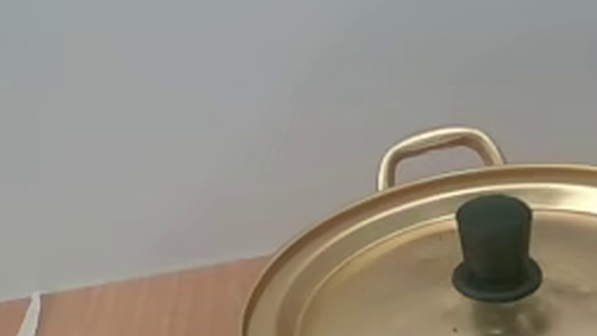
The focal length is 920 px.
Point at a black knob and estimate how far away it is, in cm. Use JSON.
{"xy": [497, 273], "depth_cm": 27.8}
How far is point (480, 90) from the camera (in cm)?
47.0
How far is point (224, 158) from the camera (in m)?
0.474
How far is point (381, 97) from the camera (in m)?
0.467
